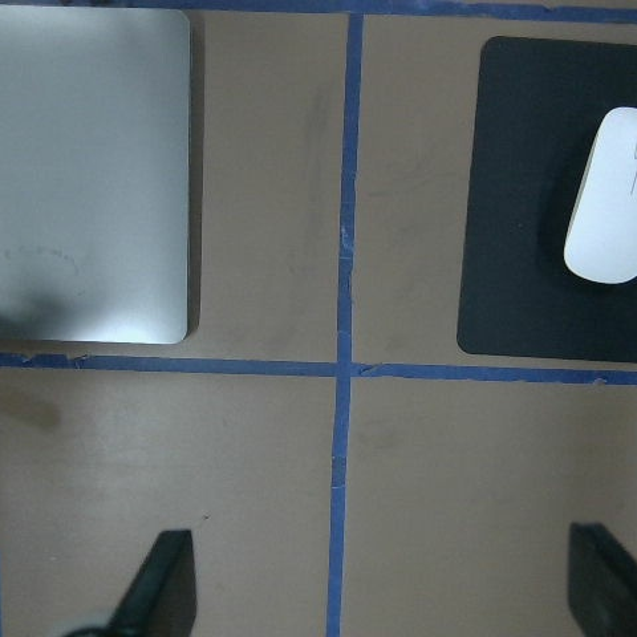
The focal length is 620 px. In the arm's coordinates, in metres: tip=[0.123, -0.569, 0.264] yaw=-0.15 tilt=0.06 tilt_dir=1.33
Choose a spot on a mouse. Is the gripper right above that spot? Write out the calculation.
Mouse: at (628, 186)
Spot straight below the gripper: (348, 381)
Gap right in the picture ≈ 0.179 m
Gap up in the picture ≈ 0.126 m
Picture right, in the arm's axes = (cos(yaw), sin(yaw)) = (cos(-0.15), sin(-0.15)) = (0.989, -0.149)
Picture up, in the arm's axes = (-sin(yaw), cos(yaw)) = (0.149, 0.989)
Move = gap right * picture right + gap up * picture up = 0.179 * (0.989, -0.149) + 0.126 * (0.149, 0.989) = (0.196, 0.098) m
Target = tip + move = (0.123, -0.569) + (0.196, 0.098) = (0.319, -0.471) m
Distance to move = sqrt(0.196^2 + 0.098^2) = 0.219 m
Lined up (within 0.02 m)? 0.219 >= 0.02, so no
